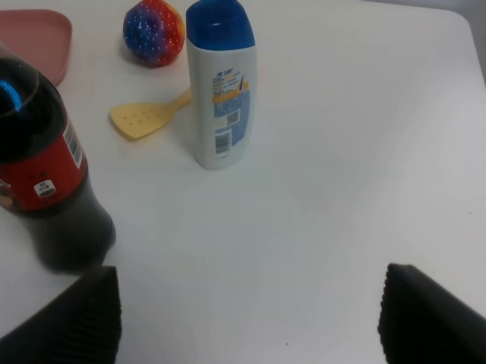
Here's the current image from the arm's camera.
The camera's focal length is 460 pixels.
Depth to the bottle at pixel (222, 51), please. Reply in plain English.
That's 338 millimetres.

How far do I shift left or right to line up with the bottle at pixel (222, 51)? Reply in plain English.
Around 11 millimetres left.

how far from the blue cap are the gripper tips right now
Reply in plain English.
Looks like 254 millimetres.

